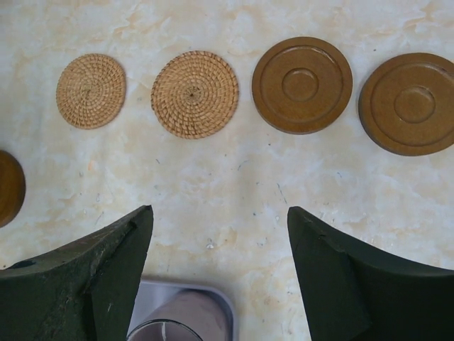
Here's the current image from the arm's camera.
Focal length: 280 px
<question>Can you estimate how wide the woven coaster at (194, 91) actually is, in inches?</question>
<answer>4 in wide.</answer>
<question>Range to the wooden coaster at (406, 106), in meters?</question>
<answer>Maybe 0.29 m.</answer>
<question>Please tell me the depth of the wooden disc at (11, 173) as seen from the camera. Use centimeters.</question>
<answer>Maybe 36 cm.</answer>
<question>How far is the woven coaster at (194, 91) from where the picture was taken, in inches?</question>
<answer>Estimated at 13 in.</answer>
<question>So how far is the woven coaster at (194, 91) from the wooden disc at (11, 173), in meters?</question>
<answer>The distance is about 0.26 m.</answer>
